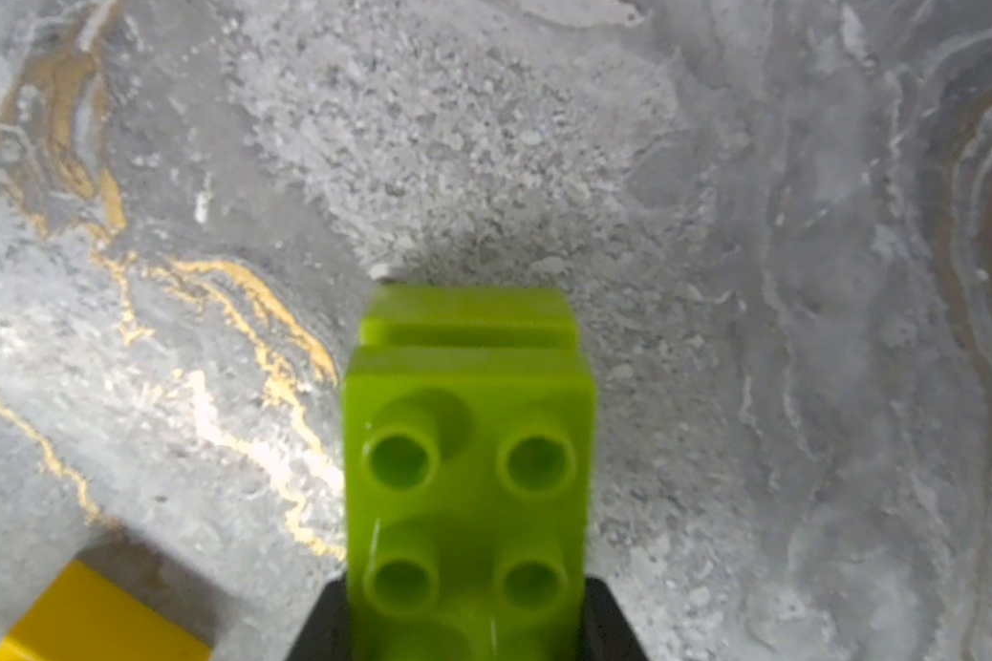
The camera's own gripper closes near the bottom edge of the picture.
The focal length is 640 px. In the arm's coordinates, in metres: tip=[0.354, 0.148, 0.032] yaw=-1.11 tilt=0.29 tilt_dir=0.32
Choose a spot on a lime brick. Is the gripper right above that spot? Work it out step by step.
Lime brick: pixel (466, 555)
Where the gripper would land: (475, 619)
Gap right in the image ≈ -0.001 m
Gap up in the image ≈ 0.016 m
Image right, in the arm's axes = (cos(yaw), sin(yaw)) = (cos(-1.11), sin(-1.11)) = (0.445, -0.896)
Image up, in the arm's axes = (-sin(yaw), cos(yaw)) = (0.896, 0.445)
Move = gap right * image right + gap up * image up = -0.001 * (0.445, -0.896) + 0.016 * (0.896, 0.445) = (0.014, 0.008) m
Target = tip + move = (0.354, 0.148) + (0.014, 0.008) = (0.368, 0.156) m
Distance to move = sqrt(0.014^2 + 0.008^2) = 0.016 m
Lined up (within 0.02 m)? 0.016 < 0.02, so yes
